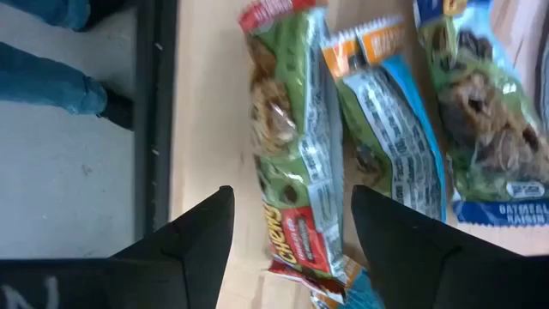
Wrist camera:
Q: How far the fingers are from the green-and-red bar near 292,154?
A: approximately 18 millimetres
